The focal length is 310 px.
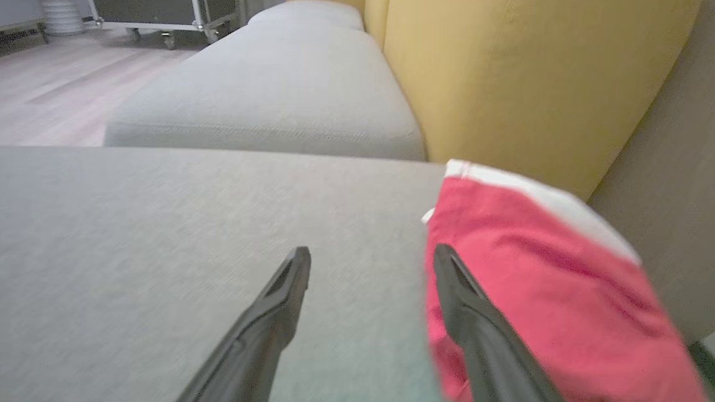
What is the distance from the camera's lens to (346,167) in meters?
0.363

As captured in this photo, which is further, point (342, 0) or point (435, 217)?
point (342, 0)

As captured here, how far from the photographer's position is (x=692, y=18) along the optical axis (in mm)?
391

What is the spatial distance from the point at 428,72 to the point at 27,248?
651 millimetres

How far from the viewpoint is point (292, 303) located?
8.4cm

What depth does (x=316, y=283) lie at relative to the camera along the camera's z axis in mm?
206

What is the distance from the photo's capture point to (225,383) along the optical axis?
0.061 m

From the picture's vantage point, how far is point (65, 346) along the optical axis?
155 mm

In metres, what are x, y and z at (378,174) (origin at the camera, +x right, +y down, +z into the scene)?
(0.024, -0.030, 0.351)

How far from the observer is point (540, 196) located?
209mm

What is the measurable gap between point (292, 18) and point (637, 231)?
156.8 cm

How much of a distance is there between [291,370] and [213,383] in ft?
0.362

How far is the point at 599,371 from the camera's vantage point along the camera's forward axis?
13.3 centimetres

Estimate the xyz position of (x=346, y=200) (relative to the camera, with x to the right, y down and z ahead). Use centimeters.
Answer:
(-1.1, 0.0, 29.4)

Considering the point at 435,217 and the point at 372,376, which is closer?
the point at 372,376

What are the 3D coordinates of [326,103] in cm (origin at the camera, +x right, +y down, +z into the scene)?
(-5.6, -17.5, 57.4)

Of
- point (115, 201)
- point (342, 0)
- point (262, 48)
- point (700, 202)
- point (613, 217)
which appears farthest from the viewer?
point (342, 0)

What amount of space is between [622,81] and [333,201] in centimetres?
46.4

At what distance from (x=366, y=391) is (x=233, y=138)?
461 mm

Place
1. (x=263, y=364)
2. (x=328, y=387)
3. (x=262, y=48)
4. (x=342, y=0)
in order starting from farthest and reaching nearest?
(x=342, y=0), (x=262, y=48), (x=328, y=387), (x=263, y=364)

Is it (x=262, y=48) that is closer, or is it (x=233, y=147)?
(x=233, y=147)

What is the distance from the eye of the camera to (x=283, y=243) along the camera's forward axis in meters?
0.234

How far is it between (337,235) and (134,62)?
7.666 feet
